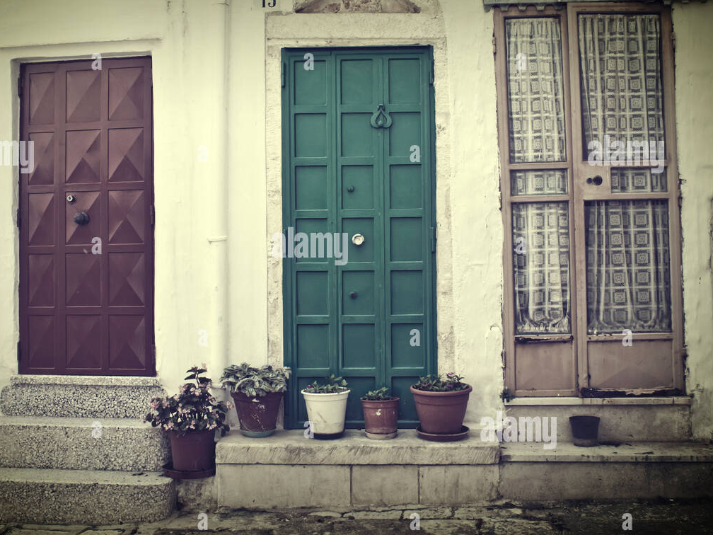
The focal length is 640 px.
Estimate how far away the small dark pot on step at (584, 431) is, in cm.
464.8
